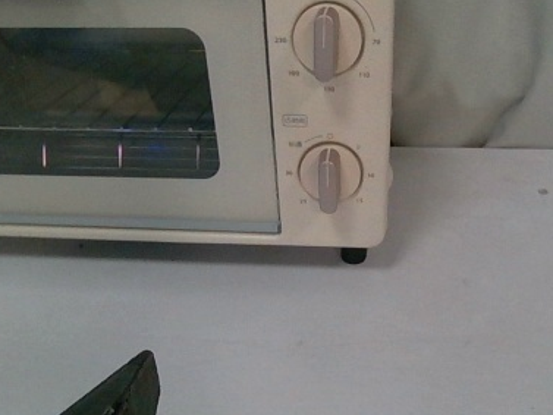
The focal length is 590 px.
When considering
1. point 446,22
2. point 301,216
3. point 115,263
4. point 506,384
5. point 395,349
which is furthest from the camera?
point 446,22

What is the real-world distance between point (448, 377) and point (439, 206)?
185 mm

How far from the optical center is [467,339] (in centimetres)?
31.7

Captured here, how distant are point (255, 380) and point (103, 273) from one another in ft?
0.486

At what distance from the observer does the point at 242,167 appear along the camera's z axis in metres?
0.344

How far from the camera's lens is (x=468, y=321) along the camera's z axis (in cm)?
33.1

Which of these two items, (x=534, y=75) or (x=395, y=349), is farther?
(x=534, y=75)

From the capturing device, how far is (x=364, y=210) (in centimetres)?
34.1

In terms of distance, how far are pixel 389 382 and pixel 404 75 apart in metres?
0.312

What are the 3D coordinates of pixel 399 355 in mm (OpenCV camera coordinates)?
(67, 81, 311)

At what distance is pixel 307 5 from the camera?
0.953ft

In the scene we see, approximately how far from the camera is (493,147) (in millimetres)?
542

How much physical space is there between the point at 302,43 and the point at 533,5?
26.5cm

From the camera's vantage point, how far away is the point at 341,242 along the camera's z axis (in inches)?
13.96

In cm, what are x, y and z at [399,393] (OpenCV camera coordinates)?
(6.2, 9.4, 28.6)

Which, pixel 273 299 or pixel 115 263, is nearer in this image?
pixel 273 299

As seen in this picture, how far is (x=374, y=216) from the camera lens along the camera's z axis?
342 millimetres

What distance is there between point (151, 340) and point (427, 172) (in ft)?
0.931

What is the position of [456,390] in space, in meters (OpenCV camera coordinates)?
(0.092, 0.093, 0.285)

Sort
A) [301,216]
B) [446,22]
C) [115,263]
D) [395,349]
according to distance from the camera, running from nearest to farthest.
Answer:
[395,349]
[301,216]
[115,263]
[446,22]

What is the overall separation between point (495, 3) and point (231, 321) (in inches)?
13.12

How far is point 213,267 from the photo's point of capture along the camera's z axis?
0.397 metres

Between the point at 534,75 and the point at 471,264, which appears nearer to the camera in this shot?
the point at 471,264
